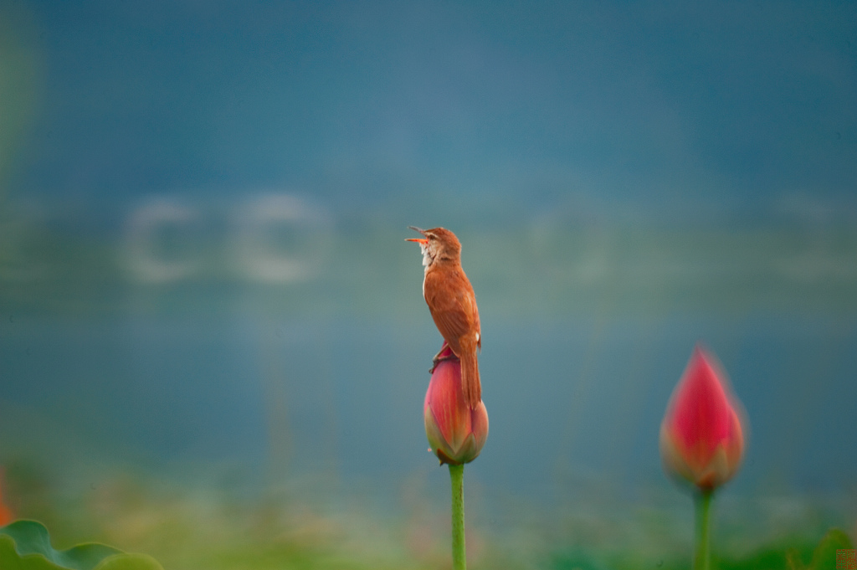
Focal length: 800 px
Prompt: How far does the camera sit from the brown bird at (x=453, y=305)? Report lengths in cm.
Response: As far as I can tell, the brown bird at (x=453, y=305) is 77.8 cm from the camera.

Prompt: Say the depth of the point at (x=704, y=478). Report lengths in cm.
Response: Seen from the camera, the point at (x=704, y=478) lies at a depth of 53.0 cm.

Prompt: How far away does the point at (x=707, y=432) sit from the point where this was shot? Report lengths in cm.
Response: The point at (x=707, y=432) sits 53.2 cm from the camera.

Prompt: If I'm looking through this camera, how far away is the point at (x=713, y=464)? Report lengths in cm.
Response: Relative to the camera, the point at (x=713, y=464) sits at a depth of 52.9 cm.

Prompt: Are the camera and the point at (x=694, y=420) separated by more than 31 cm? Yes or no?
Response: yes

